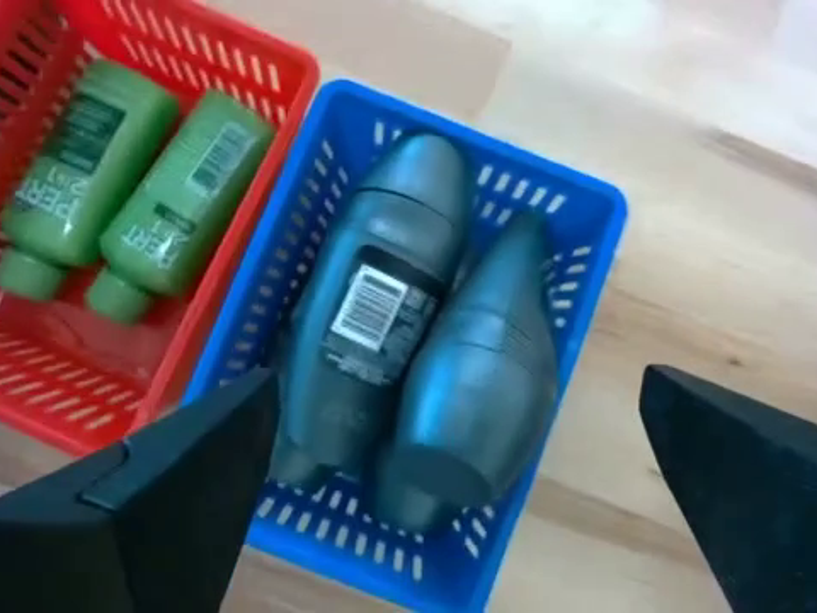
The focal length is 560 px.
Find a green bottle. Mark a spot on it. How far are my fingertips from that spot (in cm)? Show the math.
Where the fingertips would meet: at (476, 402), depth ~ 10.9 cm
Green bottle: at (114, 121), depth ~ 21.1 cm
Ahead = object depth - fingertip depth = 21.1 - 10.9 = 10.2 cm
Right of the fingertips ~ -12.9 cm
Down from the fingertips ~ -9.0 cm
Distance = sqrt(ahead**2 + right**2 + down**2) = sqrt(10.2**2 + (-12.9)**2 + (-9.0)**2) = 18.7 cm
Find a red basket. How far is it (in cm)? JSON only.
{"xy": [74, 375], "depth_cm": 21.1}
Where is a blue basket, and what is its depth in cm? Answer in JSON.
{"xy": [429, 572], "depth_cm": 18.4}
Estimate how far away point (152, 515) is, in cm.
6.4
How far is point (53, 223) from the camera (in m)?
0.207
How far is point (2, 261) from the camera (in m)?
0.209
